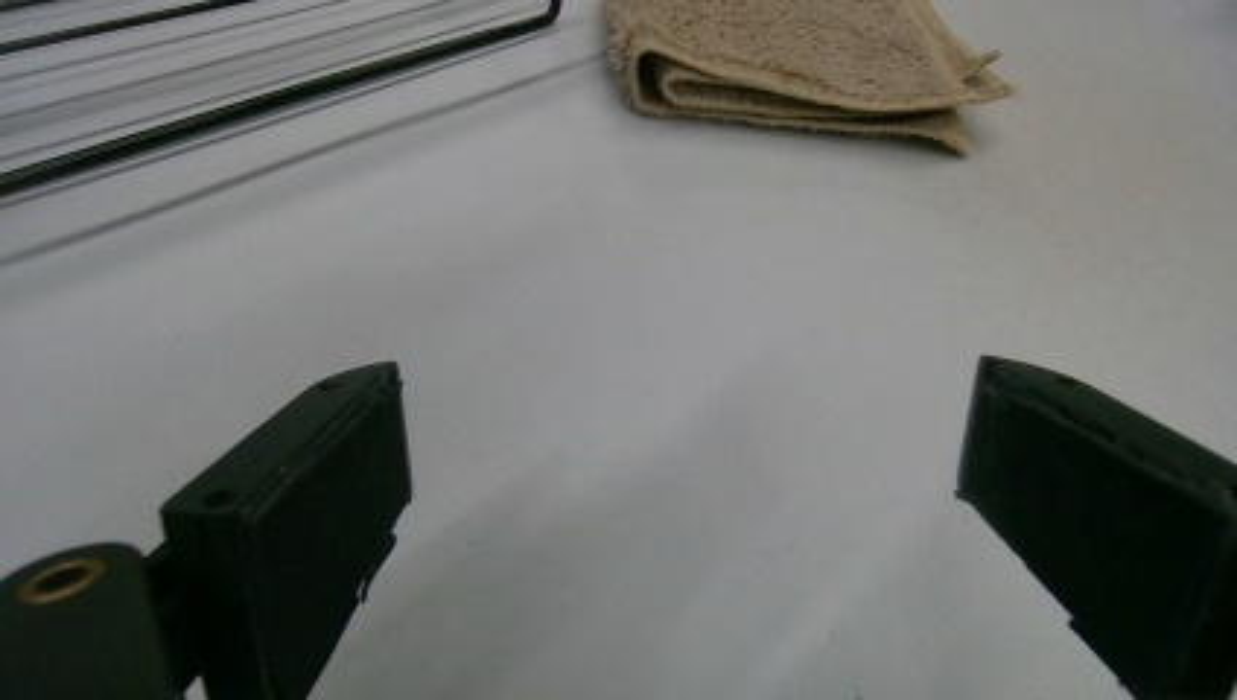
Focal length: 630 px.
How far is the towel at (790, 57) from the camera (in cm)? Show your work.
Actual size ≈ 13.6 cm
Edge pixels: (609, 35), (1012, 85)
Size in pixels = sqrt((1012 - 609)^2 + (85 - 35)^2) = 406 px
Distance = focal length * actual size / size in pixels = 630 * 13.6 / 406 = 21.1 cm
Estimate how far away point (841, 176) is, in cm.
20.1
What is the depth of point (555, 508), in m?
0.13
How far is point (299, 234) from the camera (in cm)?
16.1
